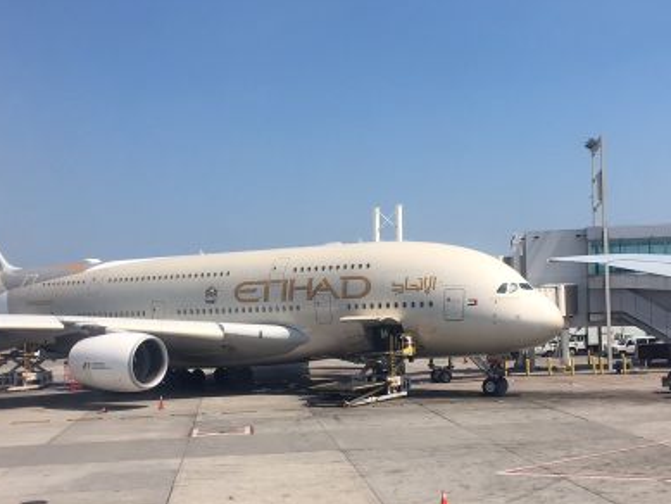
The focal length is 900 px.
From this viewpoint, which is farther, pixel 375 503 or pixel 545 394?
pixel 545 394

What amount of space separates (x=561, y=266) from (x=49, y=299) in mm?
24551

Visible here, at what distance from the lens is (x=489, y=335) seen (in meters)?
24.7

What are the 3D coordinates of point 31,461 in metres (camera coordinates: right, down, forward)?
(-5.21, 3.61, 15.54)

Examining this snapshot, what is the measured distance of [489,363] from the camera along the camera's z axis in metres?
29.8

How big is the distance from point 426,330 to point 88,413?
942 cm

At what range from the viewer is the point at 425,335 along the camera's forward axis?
2557 cm

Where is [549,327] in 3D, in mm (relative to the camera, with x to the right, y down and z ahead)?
(5813, 2043, 24284)

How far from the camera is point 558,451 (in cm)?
1518

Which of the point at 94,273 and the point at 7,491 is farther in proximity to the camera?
the point at 94,273

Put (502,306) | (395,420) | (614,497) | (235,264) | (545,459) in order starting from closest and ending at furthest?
(614,497)
(545,459)
(395,420)
(502,306)
(235,264)

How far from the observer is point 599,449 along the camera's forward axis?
15.3 metres

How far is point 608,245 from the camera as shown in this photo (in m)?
41.5

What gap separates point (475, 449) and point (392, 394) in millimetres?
9542

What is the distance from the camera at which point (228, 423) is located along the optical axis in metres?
20.3

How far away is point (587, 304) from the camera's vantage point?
43519 millimetres

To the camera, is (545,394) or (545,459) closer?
(545,459)

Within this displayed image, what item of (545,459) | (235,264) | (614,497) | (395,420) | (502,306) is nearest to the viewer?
(614,497)

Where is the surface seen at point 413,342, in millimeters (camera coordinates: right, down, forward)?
(2249, 2629, 25994)

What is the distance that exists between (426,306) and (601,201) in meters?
18.9

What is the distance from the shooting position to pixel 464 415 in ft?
68.3

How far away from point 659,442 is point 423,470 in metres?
5.10

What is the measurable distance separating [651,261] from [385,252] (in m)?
18.5
